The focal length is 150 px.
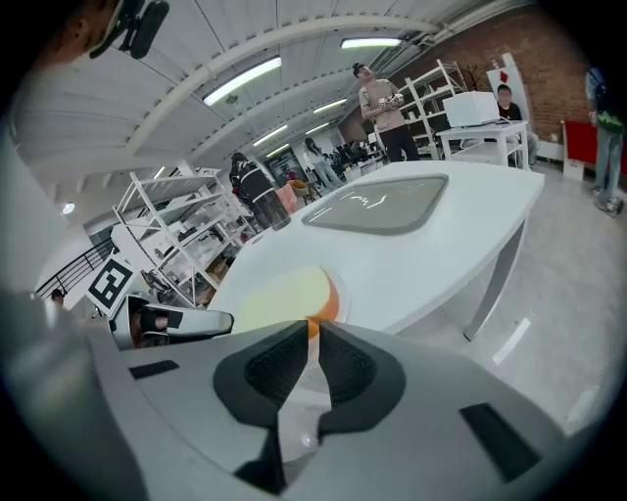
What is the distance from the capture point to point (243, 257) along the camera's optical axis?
49.6 centimetres

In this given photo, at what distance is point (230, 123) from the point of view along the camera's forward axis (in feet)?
8.561

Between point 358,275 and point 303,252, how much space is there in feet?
0.482

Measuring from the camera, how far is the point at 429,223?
0.182 m

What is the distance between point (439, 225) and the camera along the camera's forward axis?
0.554 ft

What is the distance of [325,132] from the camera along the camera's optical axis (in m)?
4.916

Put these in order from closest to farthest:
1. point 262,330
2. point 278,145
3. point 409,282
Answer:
1. point 262,330
2. point 409,282
3. point 278,145

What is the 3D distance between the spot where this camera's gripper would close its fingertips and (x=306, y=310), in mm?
30

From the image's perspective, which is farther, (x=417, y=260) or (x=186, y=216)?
(x=186, y=216)

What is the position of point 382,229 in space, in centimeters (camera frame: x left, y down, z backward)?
(-10.9, -3.0, -21.8)

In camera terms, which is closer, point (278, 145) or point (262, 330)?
point (262, 330)

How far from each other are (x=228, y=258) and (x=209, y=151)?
3152 mm

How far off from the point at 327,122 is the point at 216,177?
4.674 metres

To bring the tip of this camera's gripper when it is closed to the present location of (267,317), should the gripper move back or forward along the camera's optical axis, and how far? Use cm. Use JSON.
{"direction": "forward", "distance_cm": 4.4}

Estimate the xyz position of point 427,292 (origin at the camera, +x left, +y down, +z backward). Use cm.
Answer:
(-10.9, 4.1, -11.7)

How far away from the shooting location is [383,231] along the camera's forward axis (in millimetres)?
216

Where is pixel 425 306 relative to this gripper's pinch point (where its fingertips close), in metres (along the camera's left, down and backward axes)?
(-0.111, 0.001, -0.006)

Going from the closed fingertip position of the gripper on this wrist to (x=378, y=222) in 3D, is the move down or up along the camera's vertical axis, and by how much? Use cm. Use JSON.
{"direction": "up", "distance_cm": 9.9}

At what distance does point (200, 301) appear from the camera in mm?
1625

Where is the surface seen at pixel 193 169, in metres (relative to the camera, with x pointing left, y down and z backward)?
(2.703, -1.791, -2.592)

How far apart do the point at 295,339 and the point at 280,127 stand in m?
5.301

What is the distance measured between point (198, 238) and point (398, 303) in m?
1.977

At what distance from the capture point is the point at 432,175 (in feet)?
0.940

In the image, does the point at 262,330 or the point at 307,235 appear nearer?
the point at 262,330

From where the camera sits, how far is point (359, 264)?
19.6 cm

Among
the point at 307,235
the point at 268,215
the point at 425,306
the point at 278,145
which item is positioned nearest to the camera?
the point at 425,306

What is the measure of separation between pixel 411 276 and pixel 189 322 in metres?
0.240
